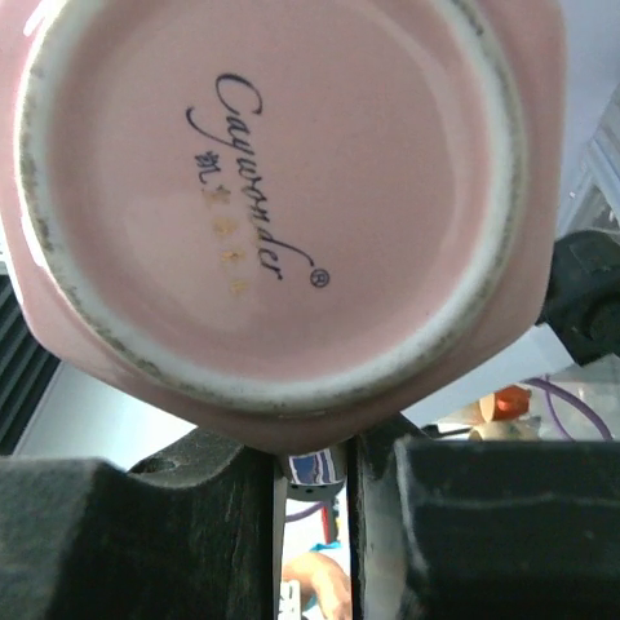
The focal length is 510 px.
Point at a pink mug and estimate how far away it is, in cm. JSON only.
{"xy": [274, 212], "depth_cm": 6.5}
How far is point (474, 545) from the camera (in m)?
0.030
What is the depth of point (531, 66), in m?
0.064
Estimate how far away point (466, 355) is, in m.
0.075
